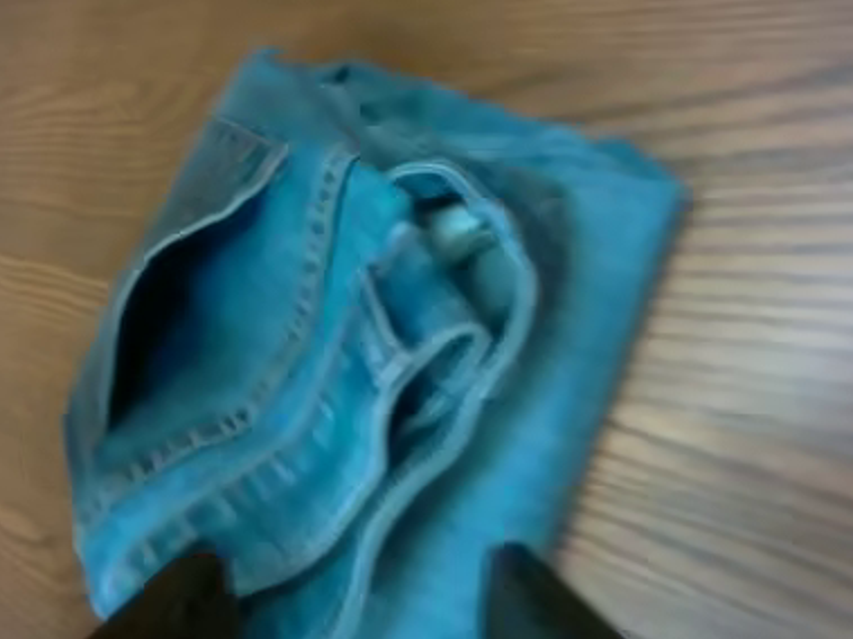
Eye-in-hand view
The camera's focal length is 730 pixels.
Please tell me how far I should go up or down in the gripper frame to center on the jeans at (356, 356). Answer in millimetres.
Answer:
It's 31 millimetres down.
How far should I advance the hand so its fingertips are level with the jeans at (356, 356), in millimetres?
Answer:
Still 120 millimetres.
